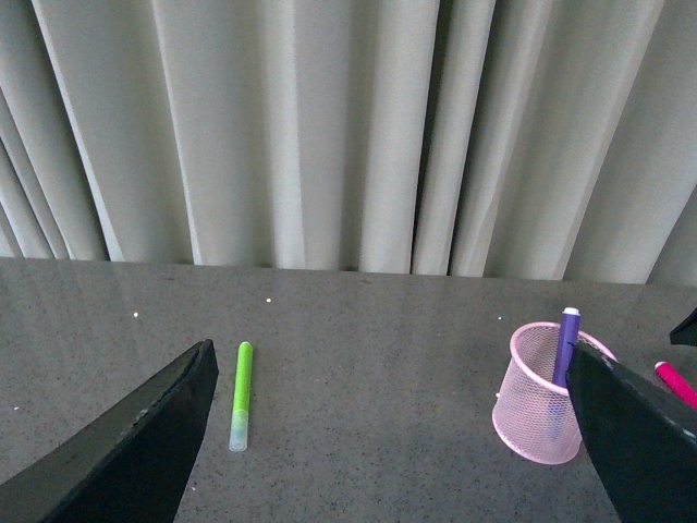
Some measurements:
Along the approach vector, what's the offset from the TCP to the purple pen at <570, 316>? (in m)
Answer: Around 0.240 meters forward.
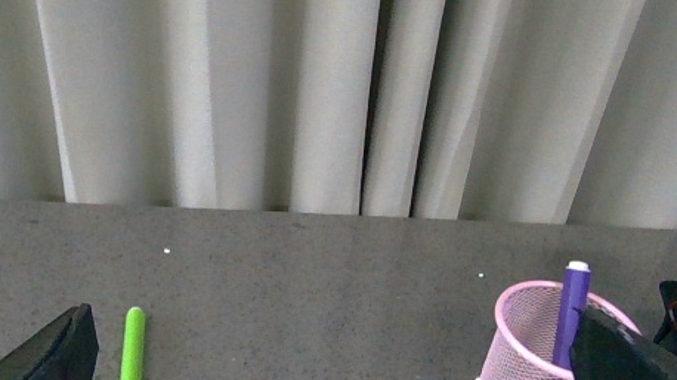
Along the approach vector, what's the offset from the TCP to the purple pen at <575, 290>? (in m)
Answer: Around 0.233 meters forward.
